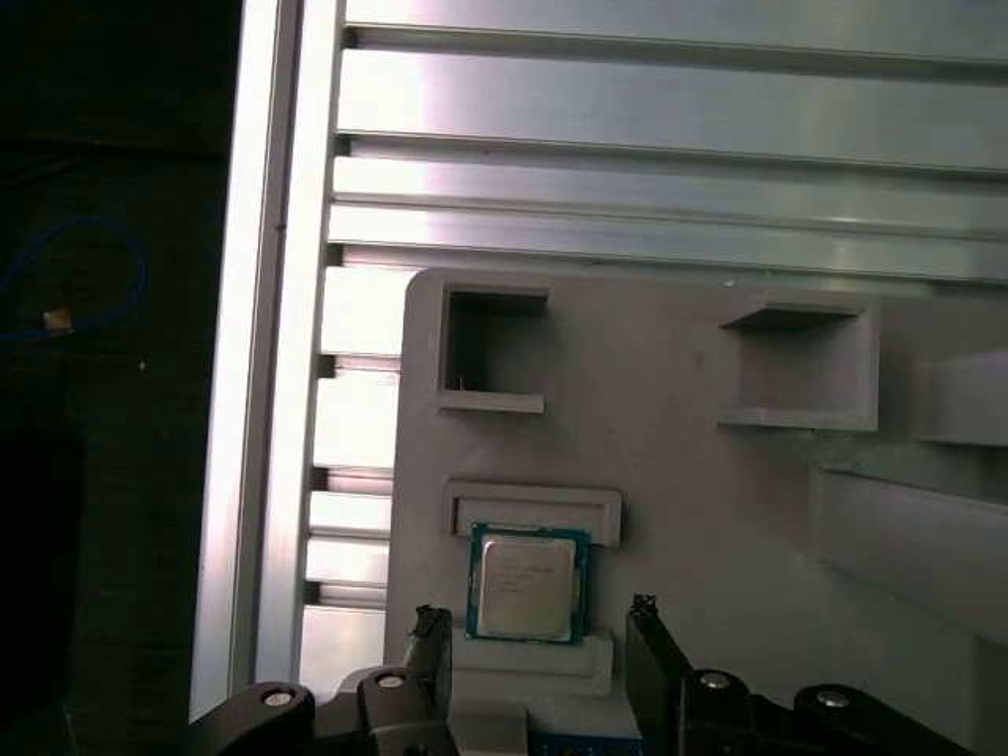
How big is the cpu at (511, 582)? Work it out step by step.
Actual size: about 3.8 cm
Opposite edges: (468, 580), (588, 588)
Size in the image = sqrt((588 - 468)^2 + (588 - 580)^2) = 120 px
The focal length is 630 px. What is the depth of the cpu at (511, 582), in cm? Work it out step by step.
Depth = focal length * actual size / size in the image = 630 * 3.8 / 120 = 19.9 cm
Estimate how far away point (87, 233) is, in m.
1.09
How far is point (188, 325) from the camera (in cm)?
108.7
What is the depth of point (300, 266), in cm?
22.2
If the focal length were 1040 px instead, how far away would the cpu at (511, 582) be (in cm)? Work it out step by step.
Depth = focal length * actual size / size in the image = 1040 * 3.8 / 120 = 32.9 cm
